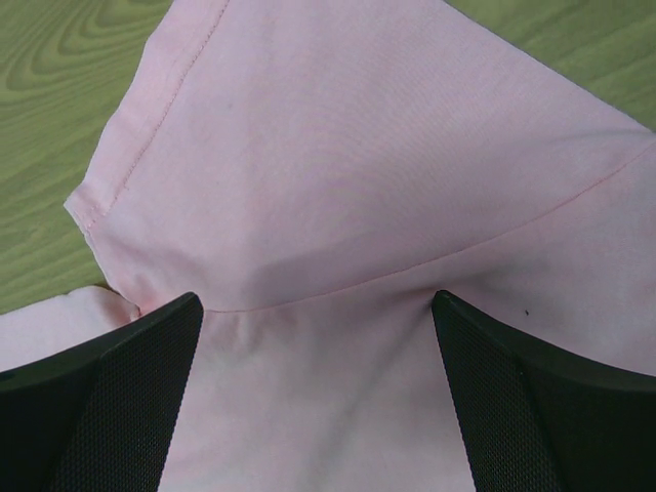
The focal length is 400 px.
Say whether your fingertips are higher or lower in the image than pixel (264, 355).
higher
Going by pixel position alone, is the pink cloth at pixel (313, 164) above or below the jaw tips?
above
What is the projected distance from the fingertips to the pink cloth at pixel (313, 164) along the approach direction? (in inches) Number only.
2.0
